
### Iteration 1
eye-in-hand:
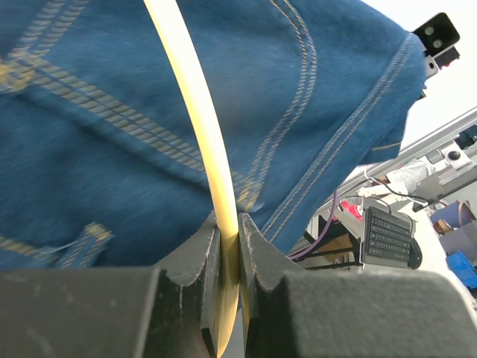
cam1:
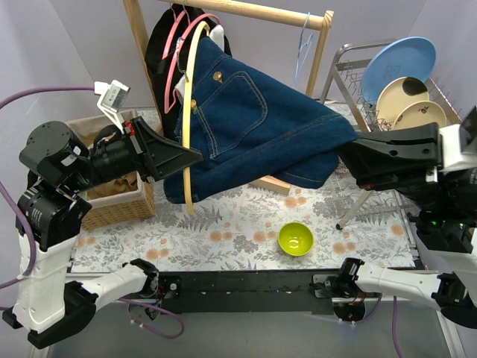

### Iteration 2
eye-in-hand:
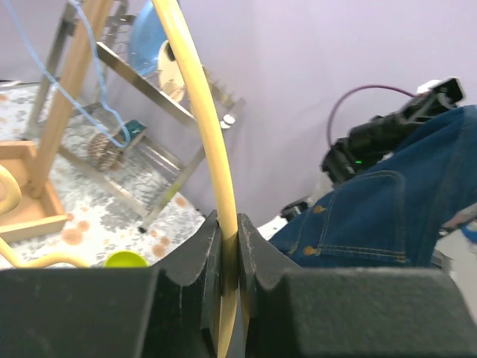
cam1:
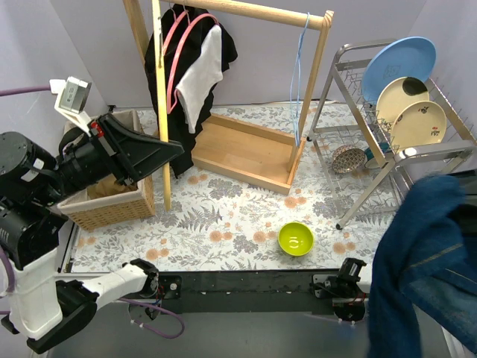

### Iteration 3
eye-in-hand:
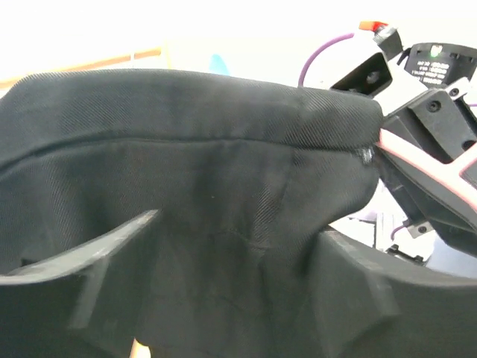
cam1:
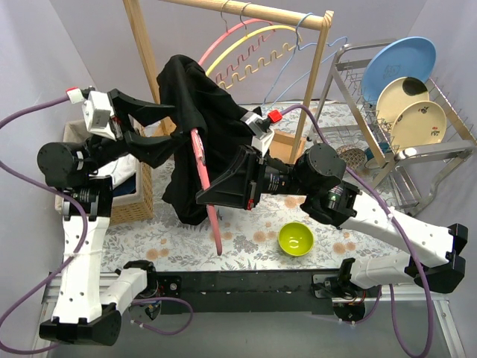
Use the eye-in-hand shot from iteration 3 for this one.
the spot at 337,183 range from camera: 12 centimeters
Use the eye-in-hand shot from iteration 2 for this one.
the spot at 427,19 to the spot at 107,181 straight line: 85 centimeters
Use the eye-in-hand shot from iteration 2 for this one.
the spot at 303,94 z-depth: 77 centimeters
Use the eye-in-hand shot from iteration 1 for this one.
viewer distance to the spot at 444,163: 71 centimeters
